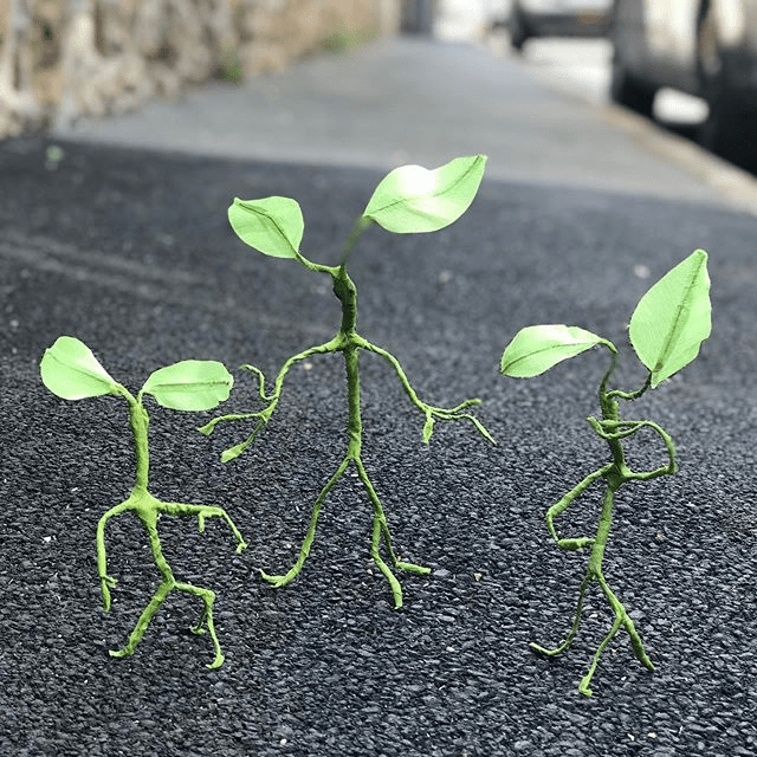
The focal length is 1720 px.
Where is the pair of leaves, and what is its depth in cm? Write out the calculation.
Pixel: (385, 207)
Edge pixels: (235, 231), (479, 183)
Apparent size = sqrt((479 - 235)^2 + (231 - 183)^2) = 249 px
Physical size: about 8.1 cm
Depth = focal length * physical size / apparent size = 1720 * 8.1 / 249 = 56.0 cm
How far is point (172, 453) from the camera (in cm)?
77.5
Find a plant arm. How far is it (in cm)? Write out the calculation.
Pixel: (426, 407)
Edge pixels: (358, 343), (493, 444)
Apparent size = sqrt((493 - 358)^2 + (444 - 343)^2) = 169 px
Physical size: about 6.0 cm
Depth = focal length * physical size / apparent size = 1720 * 6.0 / 169 = 61.1 cm
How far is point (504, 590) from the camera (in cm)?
66.2
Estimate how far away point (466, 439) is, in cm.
82.0
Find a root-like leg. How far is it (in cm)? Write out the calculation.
Pixel: (387, 539)
Edge pixels: (357, 458), (401, 606)
Apparent size = sqrt((401 - 357)^2 + (606 - 458)^2) = 154 px
Physical size: about 5.8 cm
Depth = focal length * physical size / apparent size = 1720 * 5.8 / 154 = 64.8 cm
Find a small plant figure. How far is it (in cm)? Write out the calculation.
Pixel: (282, 240)
Edge pixels: (285, 584), (395, 169)
Apparent size = sqrt((395 - 285)^2 + (584 - 169)^2) = 429 px
Physical size: about 14.1 cm
Depth = focal length * physical size / apparent size = 1720 * 14.1 / 429 = 56.5 cm
